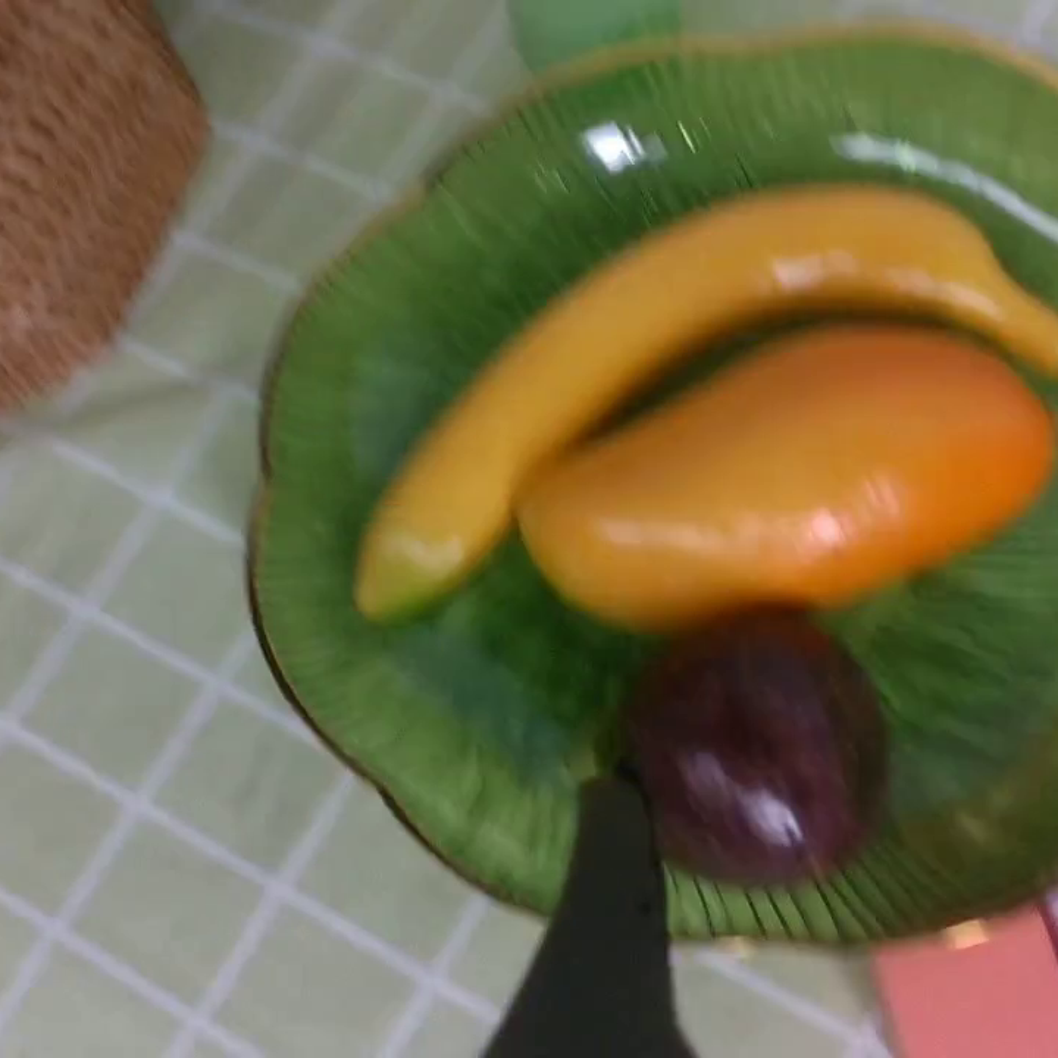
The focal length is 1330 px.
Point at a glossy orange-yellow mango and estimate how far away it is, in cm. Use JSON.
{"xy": [850, 457], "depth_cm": 29.7}
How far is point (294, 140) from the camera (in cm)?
42.8
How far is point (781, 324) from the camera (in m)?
0.339
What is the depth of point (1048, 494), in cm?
33.8
